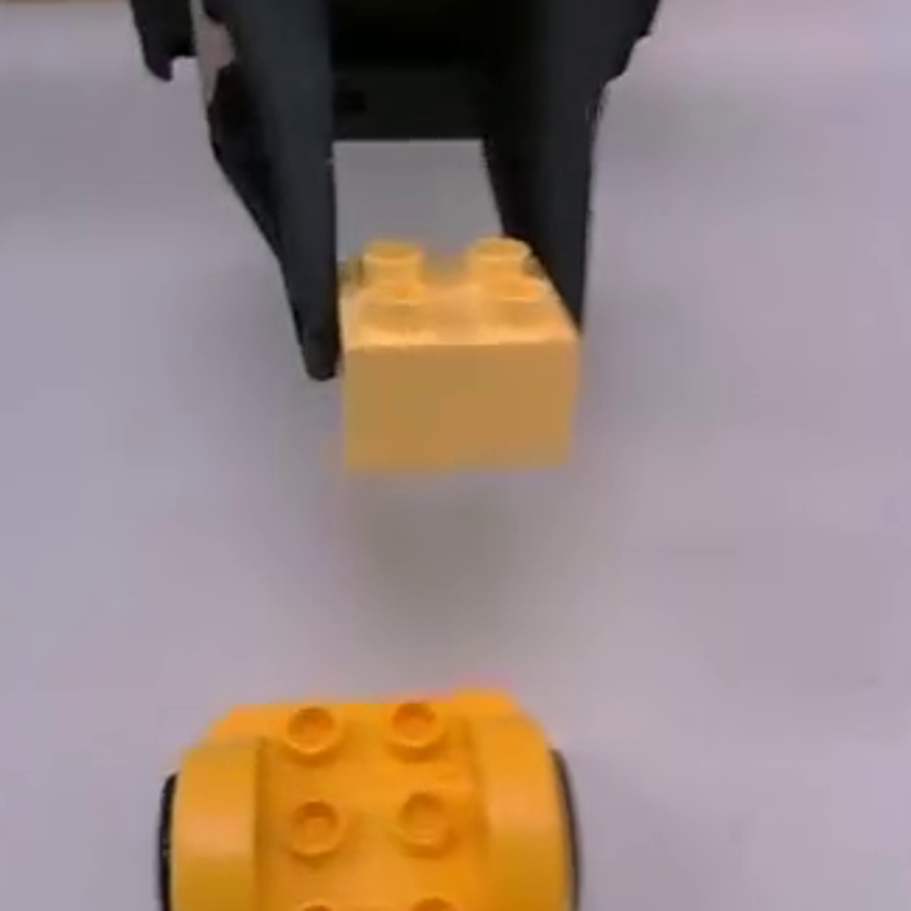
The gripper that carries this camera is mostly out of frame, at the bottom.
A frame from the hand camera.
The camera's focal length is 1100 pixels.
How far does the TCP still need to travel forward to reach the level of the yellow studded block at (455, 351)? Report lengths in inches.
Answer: About 2.8in.
